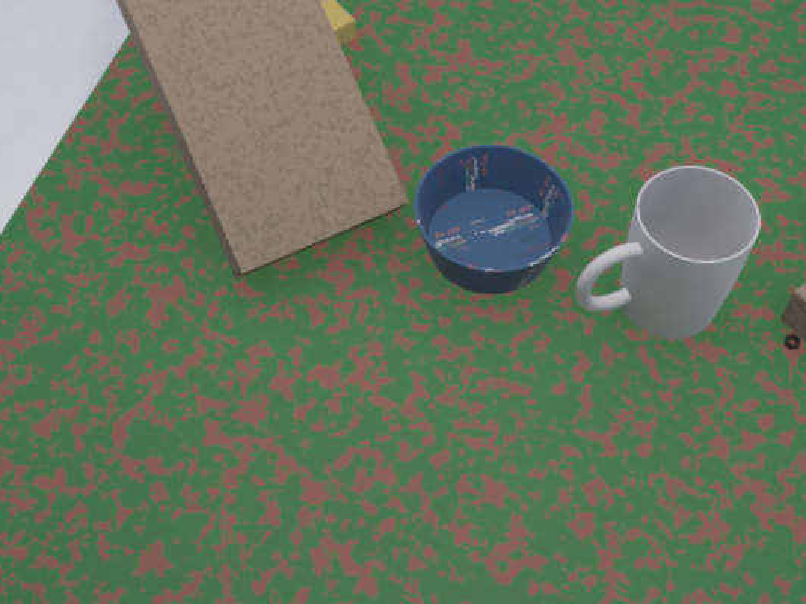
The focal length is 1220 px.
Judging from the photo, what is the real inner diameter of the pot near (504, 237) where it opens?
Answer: 109 mm
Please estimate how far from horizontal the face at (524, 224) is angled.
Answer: 0 degrees
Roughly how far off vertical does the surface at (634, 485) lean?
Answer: 90 degrees
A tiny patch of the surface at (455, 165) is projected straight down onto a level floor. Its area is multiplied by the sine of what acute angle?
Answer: 13 degrees
